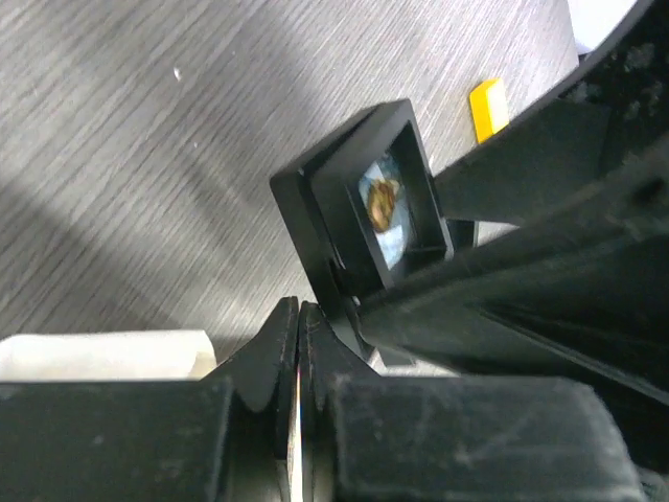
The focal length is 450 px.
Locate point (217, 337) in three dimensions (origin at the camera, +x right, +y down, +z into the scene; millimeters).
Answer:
(-46, 34, 174)

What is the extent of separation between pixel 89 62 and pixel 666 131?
6.97 inches

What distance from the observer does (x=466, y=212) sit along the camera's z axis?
18.5 centimetres

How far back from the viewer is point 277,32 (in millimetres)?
182

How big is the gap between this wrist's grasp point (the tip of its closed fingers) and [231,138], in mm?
70

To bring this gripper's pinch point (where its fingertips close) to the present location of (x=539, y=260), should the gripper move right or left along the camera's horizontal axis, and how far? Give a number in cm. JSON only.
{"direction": "right", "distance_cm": 5.4}

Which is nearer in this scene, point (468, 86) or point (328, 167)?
point (328, 167)

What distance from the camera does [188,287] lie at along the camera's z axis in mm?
162

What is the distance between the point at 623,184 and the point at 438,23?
0.224m

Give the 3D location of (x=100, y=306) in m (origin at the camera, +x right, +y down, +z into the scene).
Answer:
(-0.075, 0.018, 0.139)

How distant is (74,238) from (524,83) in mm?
360

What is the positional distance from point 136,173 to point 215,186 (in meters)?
0.031

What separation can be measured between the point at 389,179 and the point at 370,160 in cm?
2.6

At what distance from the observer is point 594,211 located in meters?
0.087

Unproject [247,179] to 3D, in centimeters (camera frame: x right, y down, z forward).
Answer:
(-3.5, -2.8, 17.8)

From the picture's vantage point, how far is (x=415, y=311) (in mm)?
120

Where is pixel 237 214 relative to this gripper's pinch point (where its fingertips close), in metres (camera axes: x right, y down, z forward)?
(-0.025, -0.033, 0.027)

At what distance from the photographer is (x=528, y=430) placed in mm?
32

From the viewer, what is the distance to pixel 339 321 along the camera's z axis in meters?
0.142

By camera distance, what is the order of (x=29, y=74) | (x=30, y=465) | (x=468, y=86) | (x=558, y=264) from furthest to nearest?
(x=468, y=86) → (x=29, y=74) → (x=558, y=264) → (x=30, y=465)

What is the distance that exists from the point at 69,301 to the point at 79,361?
2.0 centimetres

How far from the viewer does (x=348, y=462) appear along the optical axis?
0.030 m

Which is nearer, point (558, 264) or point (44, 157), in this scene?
point (558, 264)

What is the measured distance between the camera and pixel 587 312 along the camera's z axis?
0.097 meters

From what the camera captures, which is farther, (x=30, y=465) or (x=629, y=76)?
(x=629, y=76)

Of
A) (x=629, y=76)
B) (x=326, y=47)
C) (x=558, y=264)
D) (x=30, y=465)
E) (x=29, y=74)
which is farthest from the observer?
(x=326, y=47)

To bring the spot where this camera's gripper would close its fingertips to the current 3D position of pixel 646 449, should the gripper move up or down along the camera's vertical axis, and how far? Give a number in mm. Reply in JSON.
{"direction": "down", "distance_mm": 25}
